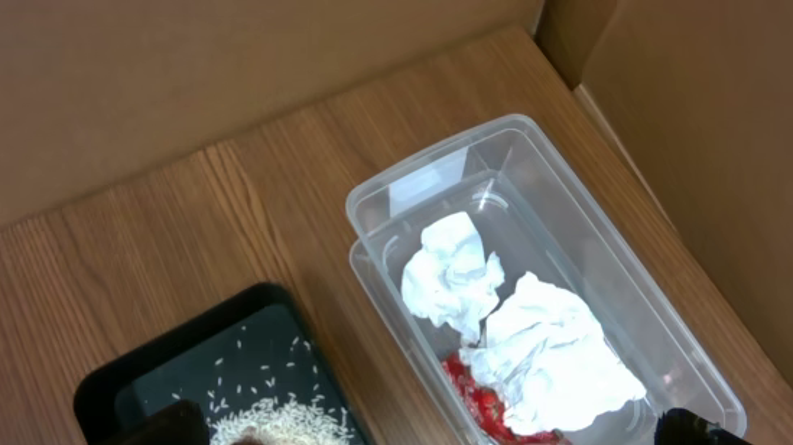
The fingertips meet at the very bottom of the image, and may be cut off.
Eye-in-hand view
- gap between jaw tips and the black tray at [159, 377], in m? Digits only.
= 0.399
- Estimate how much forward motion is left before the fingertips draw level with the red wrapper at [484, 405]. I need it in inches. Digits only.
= 9.5
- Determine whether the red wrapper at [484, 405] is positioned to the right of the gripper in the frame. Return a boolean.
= true
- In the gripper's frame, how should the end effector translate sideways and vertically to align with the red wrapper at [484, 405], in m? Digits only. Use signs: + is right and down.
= [0.043, 0.219]
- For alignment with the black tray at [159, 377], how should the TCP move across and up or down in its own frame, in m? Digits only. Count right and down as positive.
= [-0.241, 0.198]
